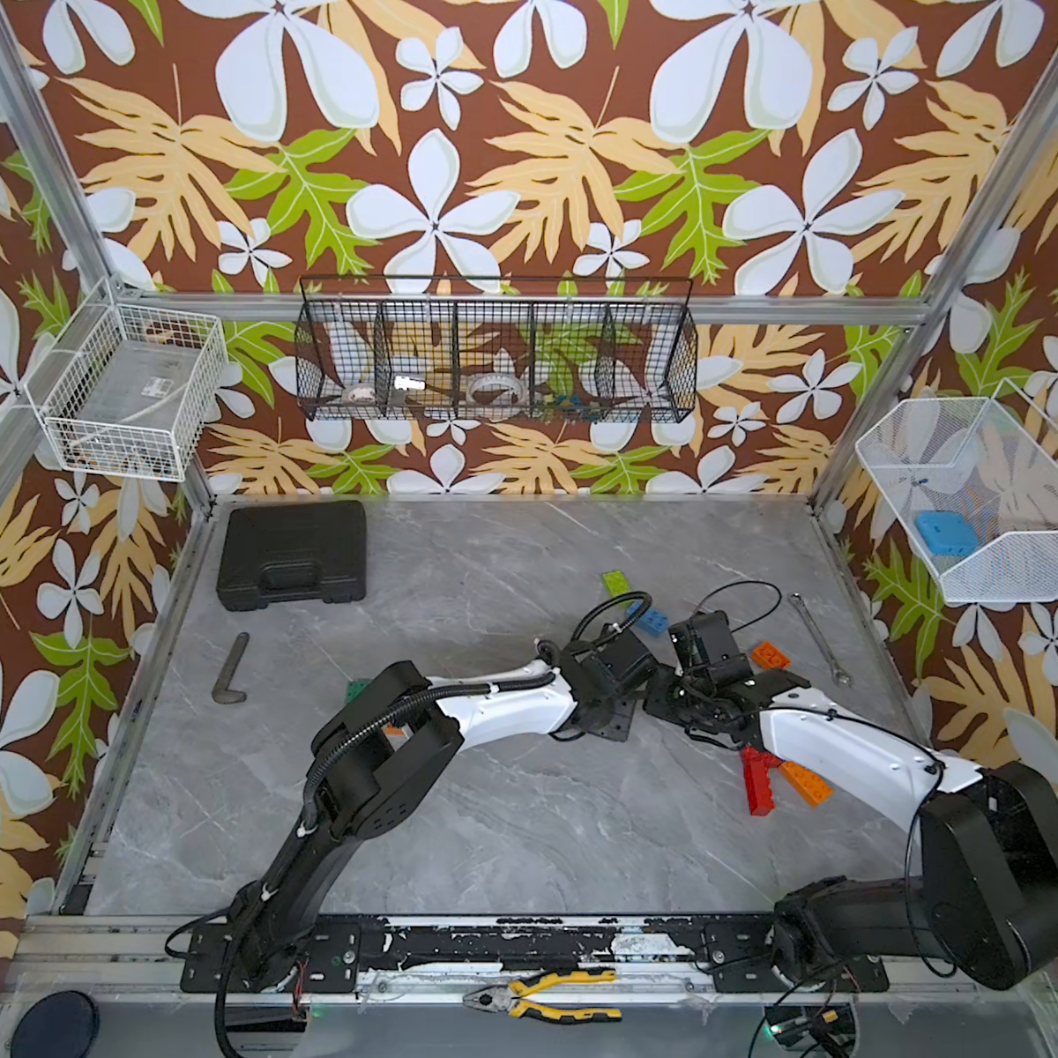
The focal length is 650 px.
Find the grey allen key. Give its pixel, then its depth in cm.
(221, 692), 96.9 cm
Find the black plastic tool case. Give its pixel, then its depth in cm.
(263, 560), 105.9 cm
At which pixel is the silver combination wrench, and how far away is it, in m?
(795, 595), 1.086 m
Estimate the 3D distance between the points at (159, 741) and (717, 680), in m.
0.768
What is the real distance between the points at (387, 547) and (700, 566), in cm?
55.5
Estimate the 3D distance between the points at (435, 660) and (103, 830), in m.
0.507
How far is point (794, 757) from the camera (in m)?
0.601
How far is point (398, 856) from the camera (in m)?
0.833
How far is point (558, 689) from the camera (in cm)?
66.4
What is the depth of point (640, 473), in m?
1.218
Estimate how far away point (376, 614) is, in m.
1.068
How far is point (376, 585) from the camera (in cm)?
110.8
